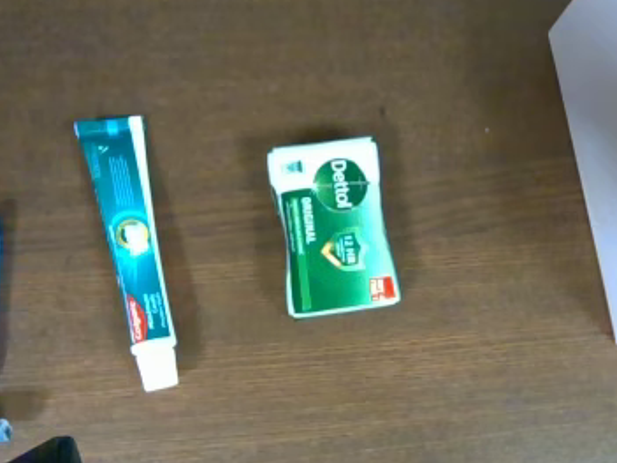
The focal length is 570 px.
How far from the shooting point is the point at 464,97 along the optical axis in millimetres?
330

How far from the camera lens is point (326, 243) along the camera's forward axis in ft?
0.917

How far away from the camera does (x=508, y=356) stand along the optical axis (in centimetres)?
29.7

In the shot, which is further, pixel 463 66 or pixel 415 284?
pixel 463 66

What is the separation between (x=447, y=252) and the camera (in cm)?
31.0

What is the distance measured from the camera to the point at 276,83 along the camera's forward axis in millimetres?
332

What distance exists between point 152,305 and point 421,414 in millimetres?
147

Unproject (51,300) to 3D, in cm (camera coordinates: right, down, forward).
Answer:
(-13.1, 3.6, 30.6)

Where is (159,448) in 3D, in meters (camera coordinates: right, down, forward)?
(-0.075, 0.109, 0.289)

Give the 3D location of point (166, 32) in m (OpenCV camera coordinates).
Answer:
(-0.080, -0.112, 0.340)

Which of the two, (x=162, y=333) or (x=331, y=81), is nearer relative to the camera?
(x=162, y=333)

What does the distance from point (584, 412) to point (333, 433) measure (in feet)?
0.447

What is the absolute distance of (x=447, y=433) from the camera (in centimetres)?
28.8

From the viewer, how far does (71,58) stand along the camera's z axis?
0.336 m

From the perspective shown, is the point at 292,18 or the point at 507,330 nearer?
the point at 507,330

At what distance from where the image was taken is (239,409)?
0.293 m

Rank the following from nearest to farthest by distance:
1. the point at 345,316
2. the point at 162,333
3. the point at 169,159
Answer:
1. the point at 162,333
2. the point at 345,316
3. the point at 169,159

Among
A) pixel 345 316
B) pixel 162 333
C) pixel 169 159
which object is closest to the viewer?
pixel 162 333

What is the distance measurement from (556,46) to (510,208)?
104 millimetres

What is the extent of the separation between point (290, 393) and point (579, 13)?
258 mm

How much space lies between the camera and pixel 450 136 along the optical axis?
32.5 cm

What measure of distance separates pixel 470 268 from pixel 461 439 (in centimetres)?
9.1

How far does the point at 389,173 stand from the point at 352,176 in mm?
40
